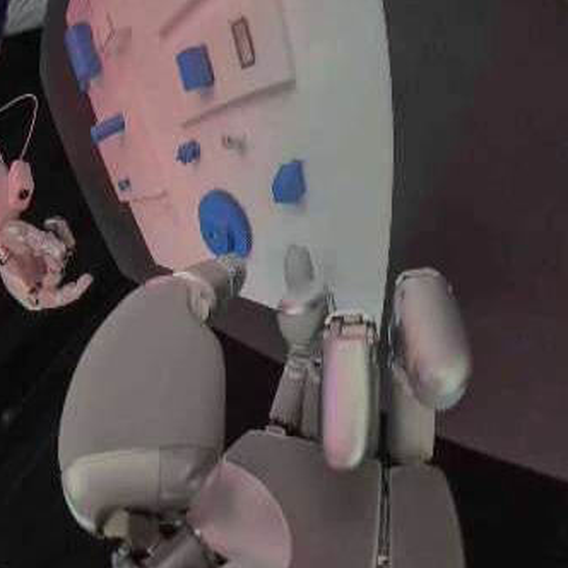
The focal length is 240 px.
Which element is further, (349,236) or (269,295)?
(269,295)

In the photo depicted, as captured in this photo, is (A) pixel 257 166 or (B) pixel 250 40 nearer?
(B) pixel 250 40

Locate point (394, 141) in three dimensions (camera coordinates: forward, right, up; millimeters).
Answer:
(108, 59, 60)

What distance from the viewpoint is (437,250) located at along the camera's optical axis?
124mm

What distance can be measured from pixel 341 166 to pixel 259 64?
0.069 m

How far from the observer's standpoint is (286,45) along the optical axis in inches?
4.03

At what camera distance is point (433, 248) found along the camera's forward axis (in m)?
0.125

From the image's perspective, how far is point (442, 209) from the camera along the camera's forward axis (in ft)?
0.364

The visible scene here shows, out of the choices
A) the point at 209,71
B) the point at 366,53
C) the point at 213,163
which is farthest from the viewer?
the point at 213,163

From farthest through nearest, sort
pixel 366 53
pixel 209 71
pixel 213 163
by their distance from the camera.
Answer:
1. pixel 213 163
2. pixel 209 71
3. pixel 366 53

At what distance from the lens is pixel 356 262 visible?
16.1 cm

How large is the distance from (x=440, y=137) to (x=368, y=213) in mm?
56

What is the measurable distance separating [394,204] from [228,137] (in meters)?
0.112

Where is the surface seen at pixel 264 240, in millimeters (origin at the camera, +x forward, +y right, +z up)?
(202, -17, 31)

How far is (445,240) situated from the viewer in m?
0.118

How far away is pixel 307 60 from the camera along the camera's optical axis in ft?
0.347

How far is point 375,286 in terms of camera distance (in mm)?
161

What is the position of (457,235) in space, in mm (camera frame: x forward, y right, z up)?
(112, 100, 23)

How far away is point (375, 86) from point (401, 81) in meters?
0.013

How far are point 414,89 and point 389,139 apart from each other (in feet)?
0.084

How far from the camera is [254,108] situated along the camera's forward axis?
138mm

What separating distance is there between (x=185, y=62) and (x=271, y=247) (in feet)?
0.436
